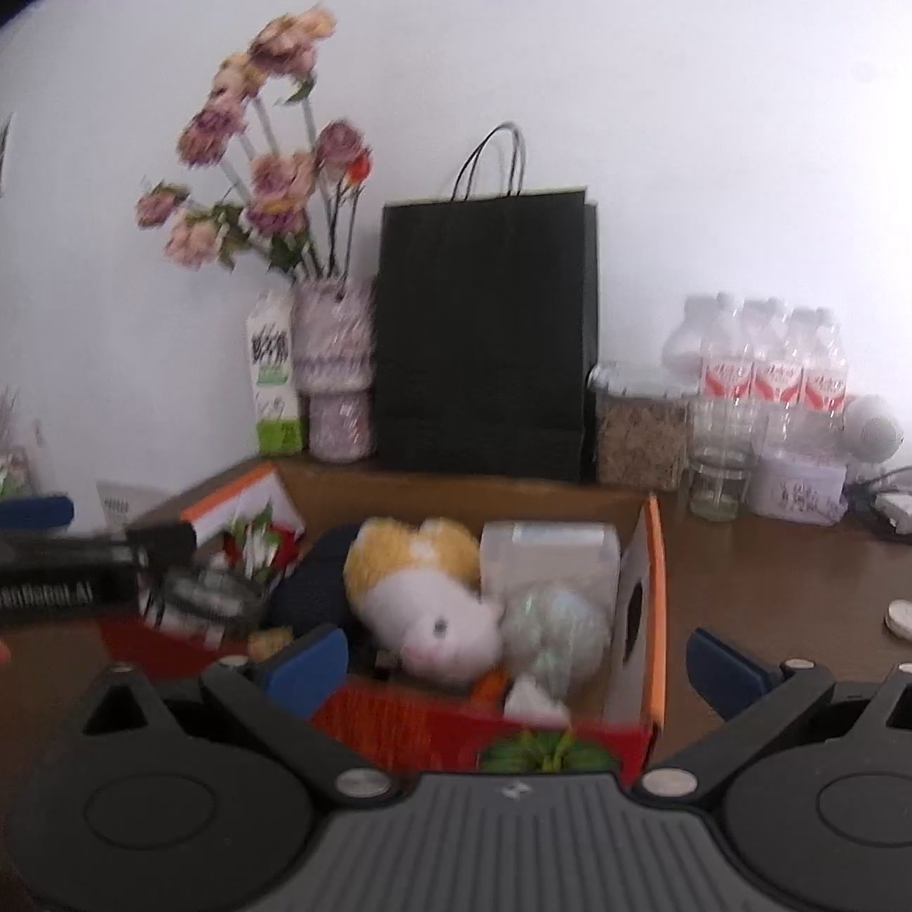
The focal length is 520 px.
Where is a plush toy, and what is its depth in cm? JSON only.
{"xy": [433, 597], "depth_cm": 27.8}
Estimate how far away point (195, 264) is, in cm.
50.8
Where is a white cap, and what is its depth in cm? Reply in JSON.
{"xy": [908, 619], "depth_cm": 32.0}
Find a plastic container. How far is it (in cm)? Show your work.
Location: (549, 558)
Edges: (482, 571), (618, 584)
Size in pixels = sqrt((618 - 482)^2 + (584 - 571)^2) = 137 px
Actual size ≈ 8.3 cm
Distance from the camera = focal length * actual size / size in pixels = 520 * 8.3 / 137 = 31.5 cm
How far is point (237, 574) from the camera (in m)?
0.326
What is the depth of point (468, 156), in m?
0.573
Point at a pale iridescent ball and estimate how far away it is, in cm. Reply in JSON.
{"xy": [553, 625], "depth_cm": 27.0}
